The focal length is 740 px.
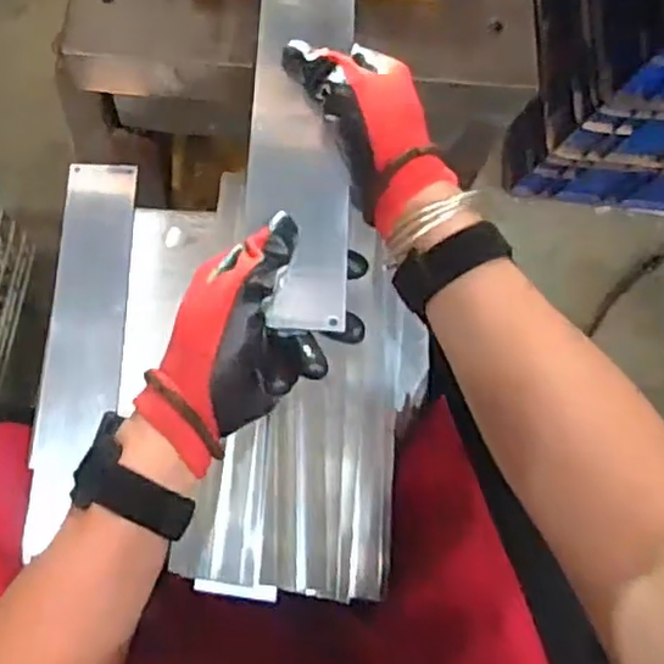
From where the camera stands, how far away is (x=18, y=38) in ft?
4.085

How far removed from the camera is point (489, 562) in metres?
0.542

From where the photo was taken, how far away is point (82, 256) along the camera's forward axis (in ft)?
2.027

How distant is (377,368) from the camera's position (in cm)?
60.7

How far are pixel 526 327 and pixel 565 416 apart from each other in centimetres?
4.4

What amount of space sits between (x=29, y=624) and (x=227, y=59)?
388 millimetres

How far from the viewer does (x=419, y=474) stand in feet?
1.948

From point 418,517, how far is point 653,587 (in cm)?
24.1

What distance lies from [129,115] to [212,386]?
31.8 centimetres

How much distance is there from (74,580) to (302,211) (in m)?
0.230

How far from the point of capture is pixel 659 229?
4.283ft

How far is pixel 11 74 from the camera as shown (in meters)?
1.274

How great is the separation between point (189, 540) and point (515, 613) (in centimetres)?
23.5

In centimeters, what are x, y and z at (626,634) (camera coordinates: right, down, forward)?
(11.4, 11.5, 35.2)

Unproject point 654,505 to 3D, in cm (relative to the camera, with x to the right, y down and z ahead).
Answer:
(13.4, 6.7, 36.4)

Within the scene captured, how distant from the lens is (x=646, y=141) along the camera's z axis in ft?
3.546

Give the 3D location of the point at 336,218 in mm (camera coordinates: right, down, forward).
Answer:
(0, -71, 438)

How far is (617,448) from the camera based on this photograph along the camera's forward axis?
37.2cm
